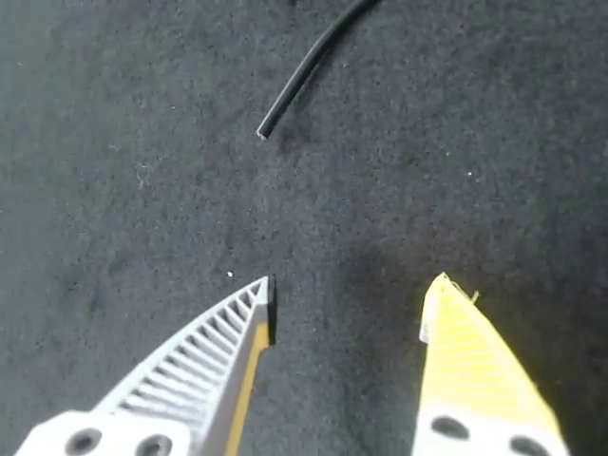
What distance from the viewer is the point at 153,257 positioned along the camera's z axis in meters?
0.185

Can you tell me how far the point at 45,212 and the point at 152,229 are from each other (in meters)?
0.071

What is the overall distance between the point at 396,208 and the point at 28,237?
0.185 meters

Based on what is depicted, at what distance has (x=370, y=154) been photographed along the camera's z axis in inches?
5.95

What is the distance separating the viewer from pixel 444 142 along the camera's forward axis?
141mm

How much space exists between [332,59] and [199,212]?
80 millimetres

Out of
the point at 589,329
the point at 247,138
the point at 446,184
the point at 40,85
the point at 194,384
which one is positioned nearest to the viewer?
the point at 194,384

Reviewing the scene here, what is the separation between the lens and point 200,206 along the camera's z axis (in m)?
0.179

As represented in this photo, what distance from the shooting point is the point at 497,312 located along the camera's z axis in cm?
12.8

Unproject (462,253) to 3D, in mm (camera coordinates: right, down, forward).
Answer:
(52, 9, 134)

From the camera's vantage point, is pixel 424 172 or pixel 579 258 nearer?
pixel 579 258

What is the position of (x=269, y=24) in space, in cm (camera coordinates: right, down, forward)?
(-1.0, -8.1, 17.7)

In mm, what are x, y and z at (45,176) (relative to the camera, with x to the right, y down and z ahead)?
(-127, -24, 222)

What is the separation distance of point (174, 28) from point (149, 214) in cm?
8.6

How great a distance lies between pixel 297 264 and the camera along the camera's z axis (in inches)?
6.17

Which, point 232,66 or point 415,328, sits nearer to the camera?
point 415,328

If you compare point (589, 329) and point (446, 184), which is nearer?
point (589, 329)

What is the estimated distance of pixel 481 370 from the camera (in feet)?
0.289

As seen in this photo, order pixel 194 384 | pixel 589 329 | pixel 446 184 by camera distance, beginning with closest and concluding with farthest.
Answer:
pixel 194 384
pixel 589 329
pixel 446 184

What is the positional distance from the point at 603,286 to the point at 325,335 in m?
0.082

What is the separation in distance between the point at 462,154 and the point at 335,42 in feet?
0.213

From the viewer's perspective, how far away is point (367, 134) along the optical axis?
153 mm

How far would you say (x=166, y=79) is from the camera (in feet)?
0.645
